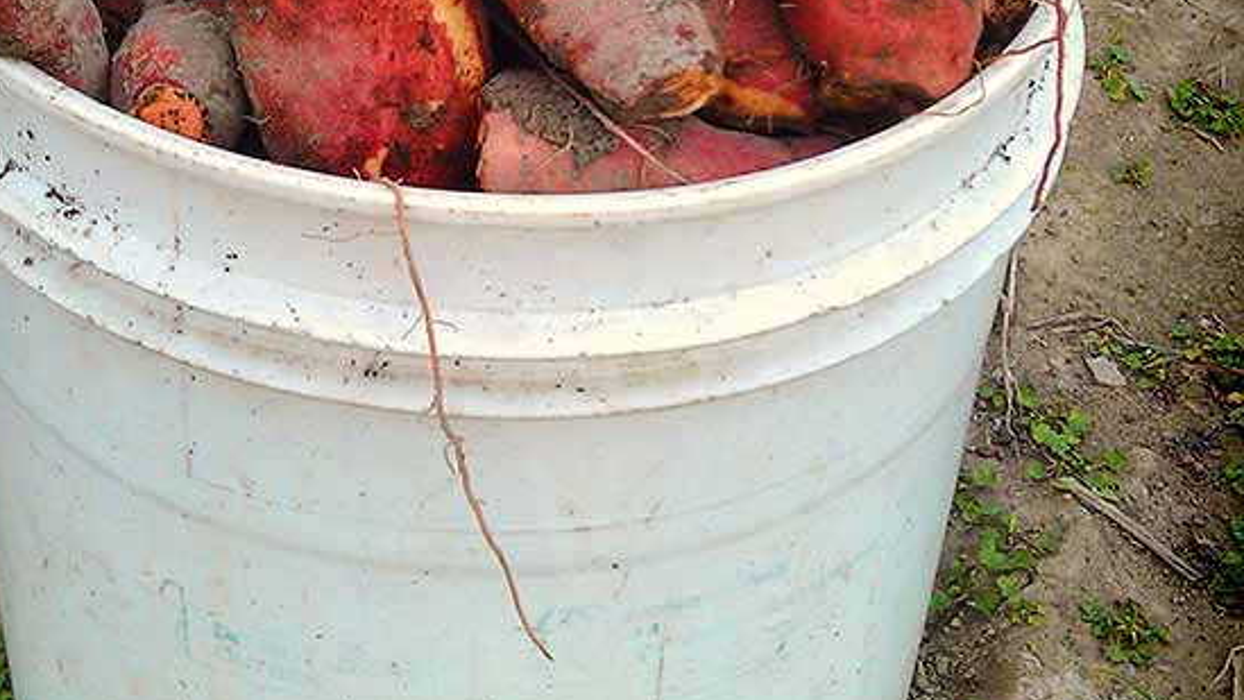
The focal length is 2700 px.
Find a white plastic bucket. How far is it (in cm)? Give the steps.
Pixel: (365, 594)
Opposite edges: (3, 594), (946, 513)
Span in the image = sqrt((946 - 3)**2 + (594 - 513)**2) = 946 px
Actual span ~ 25.7 cm
Depth = focal length * actual span / span in the image = 2700 * 25.7 / 946 = 73.4 cm
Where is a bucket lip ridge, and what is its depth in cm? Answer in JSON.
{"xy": [510, 205], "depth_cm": 63.8}
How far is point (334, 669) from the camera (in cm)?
72.9
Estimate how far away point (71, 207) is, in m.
0.686
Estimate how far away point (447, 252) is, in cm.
65.0
